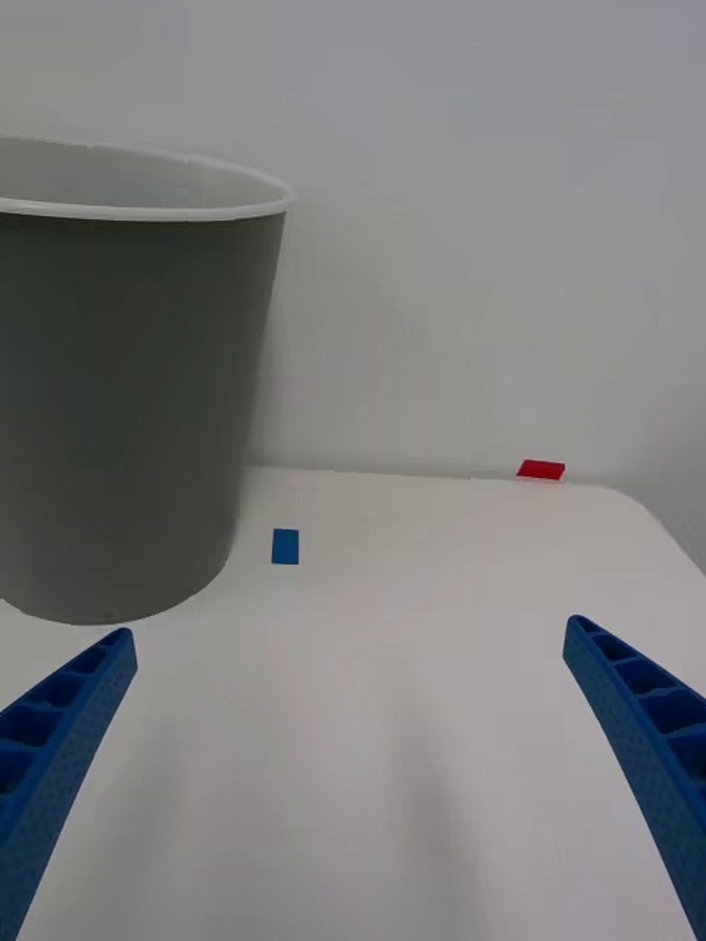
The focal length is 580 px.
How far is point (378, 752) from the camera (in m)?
0.291
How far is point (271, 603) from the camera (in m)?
0.365
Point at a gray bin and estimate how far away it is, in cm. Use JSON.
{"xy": [131, 328], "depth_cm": 22.8}
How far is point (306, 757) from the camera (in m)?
0.283
